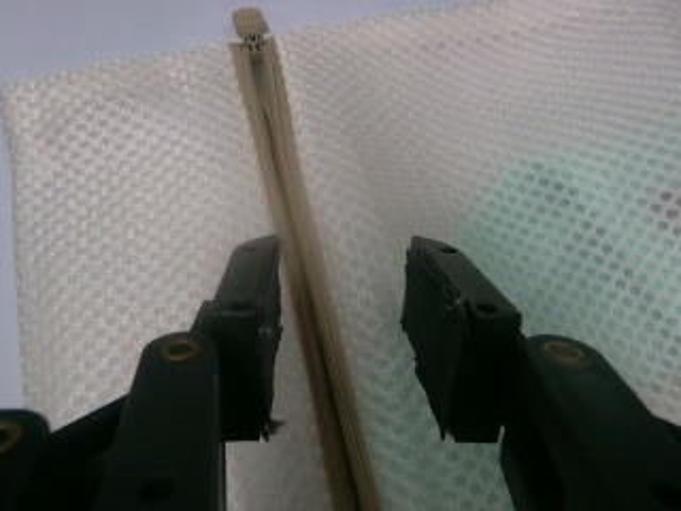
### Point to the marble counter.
Not visible

### Depth estimate for the zipper at (299, 243), please. (Unit: millimetres)
139 mm

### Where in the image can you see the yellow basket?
Can't see any yellow basket

